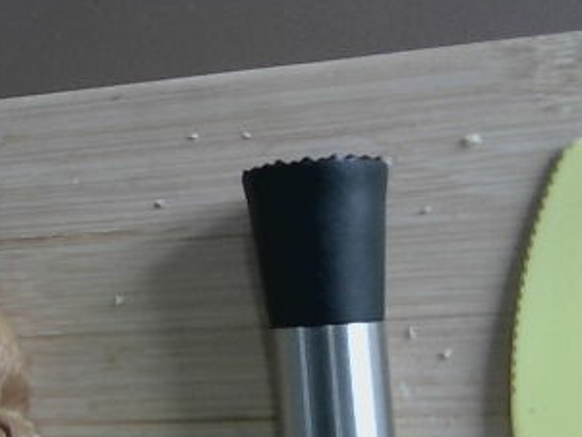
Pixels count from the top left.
Q: Which is nearer to us in this shot, the spot at pixel (196,39) or the spot at pixel (465,416)?
A: The spot at pixel (465,416).
Q: Say the depth of the spot at pixel (381,381).
A: 7.6 inches.
Q: Straight-line distance, the spot at pixel (385,277) to the spot at pixel (465,416)?
A: 1.4 inches.
Q: Is the spot at pixel (368,171) more than 4 inches from where the picture was taken?
A: Yep.
